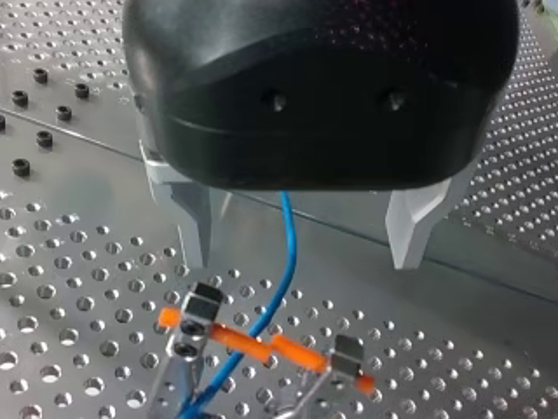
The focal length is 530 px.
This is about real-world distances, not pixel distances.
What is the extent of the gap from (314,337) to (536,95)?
0.50m

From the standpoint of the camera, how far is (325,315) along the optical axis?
0.32 metres

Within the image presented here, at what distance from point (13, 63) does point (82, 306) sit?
8.24 inches

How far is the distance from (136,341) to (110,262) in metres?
0.05

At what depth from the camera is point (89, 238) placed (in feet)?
0.97

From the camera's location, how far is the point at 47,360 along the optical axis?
23.9cm

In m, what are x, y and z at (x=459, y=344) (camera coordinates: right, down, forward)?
(0.112, 0.084, 0.333)

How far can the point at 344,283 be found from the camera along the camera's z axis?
337 millimetres

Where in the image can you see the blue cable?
(290, 269)

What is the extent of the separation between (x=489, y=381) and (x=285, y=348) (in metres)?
0.27

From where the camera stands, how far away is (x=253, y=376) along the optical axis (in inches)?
10.67

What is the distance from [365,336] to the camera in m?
0.31

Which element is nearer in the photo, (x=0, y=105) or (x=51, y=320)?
(x=51, y=320)

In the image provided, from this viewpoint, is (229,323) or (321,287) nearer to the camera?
(229,323)

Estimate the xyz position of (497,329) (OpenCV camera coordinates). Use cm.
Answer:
(14.4, 7.9, 35.4)

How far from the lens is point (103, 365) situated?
24.7cm

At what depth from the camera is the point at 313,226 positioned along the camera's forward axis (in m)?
0.36

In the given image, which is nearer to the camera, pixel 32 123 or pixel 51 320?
pixel 51 320
